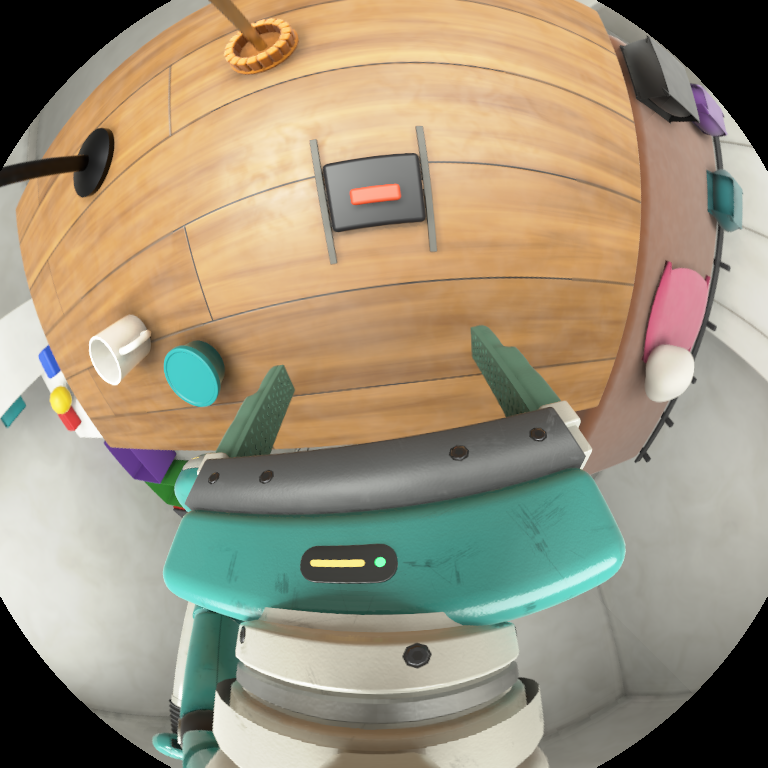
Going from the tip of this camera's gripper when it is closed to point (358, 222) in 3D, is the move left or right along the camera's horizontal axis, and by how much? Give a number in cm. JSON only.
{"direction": "left", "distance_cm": 2.2}

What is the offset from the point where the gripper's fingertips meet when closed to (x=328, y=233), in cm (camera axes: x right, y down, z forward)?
(-5.6, -14.8, 9.8)

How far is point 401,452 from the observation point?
6.3 centimetres

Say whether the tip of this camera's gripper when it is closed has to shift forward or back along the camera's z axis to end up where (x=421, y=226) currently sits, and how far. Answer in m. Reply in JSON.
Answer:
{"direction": "forward", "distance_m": 0.099}

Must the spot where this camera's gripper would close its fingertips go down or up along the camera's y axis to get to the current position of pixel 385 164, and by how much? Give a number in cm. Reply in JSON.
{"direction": "up", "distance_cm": 20.5}

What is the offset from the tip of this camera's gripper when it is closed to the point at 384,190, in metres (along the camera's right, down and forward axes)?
(0.005, -0.174, 0.057)

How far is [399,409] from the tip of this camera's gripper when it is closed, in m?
0.254

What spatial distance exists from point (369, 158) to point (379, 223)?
2.89 inches

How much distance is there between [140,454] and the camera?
1282mm

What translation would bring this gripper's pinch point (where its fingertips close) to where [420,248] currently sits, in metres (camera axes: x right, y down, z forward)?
(0.045, -0.137, 0.114)

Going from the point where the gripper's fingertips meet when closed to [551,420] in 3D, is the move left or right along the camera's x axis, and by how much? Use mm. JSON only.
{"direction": "right", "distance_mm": 48}

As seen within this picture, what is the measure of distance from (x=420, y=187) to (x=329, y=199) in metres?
0.094

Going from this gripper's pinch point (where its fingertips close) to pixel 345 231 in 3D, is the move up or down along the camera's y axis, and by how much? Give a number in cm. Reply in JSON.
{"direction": "up", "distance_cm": 15.2}

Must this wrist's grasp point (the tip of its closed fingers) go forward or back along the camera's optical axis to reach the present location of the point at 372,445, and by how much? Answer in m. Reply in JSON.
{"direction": "back", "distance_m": 0.085}

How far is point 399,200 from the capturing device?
0.223 metres

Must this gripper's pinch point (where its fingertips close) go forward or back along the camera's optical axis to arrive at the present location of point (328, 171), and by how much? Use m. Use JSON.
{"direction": "forward", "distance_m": 0.050}

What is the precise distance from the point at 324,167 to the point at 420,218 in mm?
114

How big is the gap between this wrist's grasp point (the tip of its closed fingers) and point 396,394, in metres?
0.233

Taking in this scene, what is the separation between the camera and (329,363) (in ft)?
1.146

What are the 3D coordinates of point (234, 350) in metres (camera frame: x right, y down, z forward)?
(-0.211, -0.047, 0.331)
